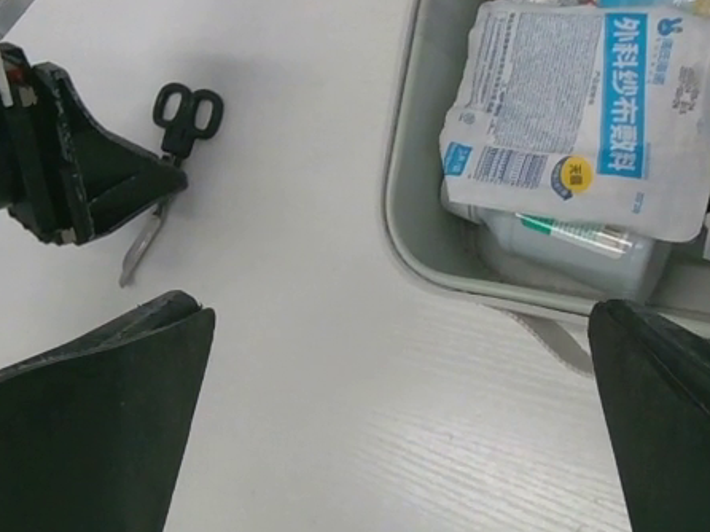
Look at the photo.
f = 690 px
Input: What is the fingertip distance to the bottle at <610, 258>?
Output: Estimated at 14.3 cm.
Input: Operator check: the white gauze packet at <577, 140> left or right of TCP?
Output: Confirmed: right.
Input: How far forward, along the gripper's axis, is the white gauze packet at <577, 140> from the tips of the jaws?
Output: 12.0 cm more.
